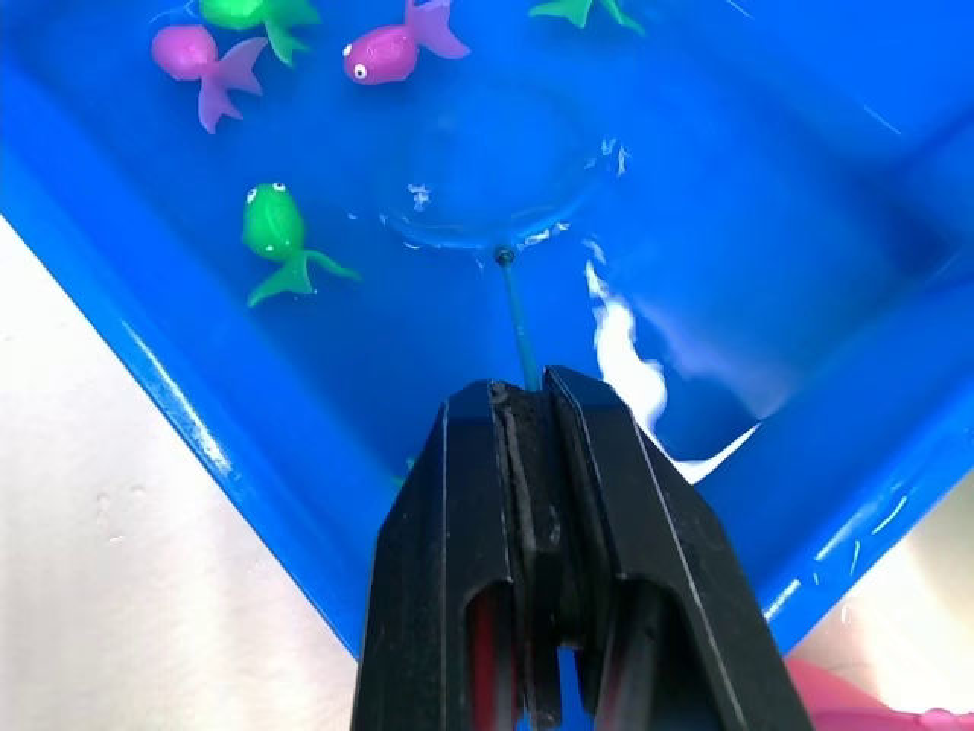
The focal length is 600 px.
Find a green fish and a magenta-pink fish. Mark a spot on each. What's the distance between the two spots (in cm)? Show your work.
Green fish: pixel (271, 217), depth ≈ 15.1 cm
Magenta-pink fish: pixel (184, 49), depth ≈ 16.7 cm
Offset in the image plane ≈ 6.0 cm
Depth offset = 16.7 - 15.1 = 1.6 cm
Straight-line distance = √(offset in the image plane² + depth offset²) = √(6.0² + 1.6²) = 6.2 cm
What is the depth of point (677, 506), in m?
0.06
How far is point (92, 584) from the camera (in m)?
0.18
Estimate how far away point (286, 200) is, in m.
0.15
